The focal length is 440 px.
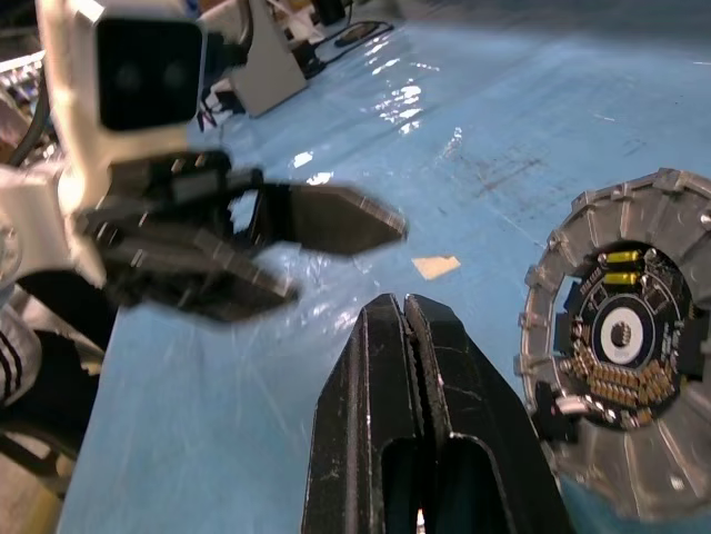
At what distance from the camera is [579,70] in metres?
0.41

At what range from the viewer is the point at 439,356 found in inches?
2.81

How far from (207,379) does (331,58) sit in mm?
775

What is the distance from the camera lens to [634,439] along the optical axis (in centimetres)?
10.7

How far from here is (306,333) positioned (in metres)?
0.30

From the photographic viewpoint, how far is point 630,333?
120 millimetres

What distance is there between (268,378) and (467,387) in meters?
0.23

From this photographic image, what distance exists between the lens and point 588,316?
138 mm

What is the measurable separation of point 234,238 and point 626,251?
136 millimetres

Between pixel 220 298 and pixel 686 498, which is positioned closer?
pixel 686 498

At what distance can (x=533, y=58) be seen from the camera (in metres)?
0.48

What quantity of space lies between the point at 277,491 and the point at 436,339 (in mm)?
181

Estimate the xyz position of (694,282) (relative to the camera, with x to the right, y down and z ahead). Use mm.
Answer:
(79, 3, 101)

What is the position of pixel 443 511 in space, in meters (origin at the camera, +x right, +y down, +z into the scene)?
(0.013, 0.035, 0.063)

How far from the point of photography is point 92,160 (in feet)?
0.52

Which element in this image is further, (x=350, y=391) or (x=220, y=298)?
(x=220, y=298)

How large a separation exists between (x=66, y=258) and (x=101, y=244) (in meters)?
0.09

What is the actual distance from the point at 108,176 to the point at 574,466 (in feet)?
0.60

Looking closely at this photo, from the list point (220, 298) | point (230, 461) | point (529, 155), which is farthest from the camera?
point (529, 155)

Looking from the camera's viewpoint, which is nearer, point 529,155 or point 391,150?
point 529,155

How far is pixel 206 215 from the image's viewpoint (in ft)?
0.54

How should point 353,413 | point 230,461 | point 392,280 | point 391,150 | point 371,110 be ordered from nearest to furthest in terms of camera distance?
point 353,413, point 230,461, point 392,280, point 391,150, point 371,110

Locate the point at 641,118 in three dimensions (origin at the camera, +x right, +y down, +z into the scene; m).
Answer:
(0.211, -0.110, 0.316)
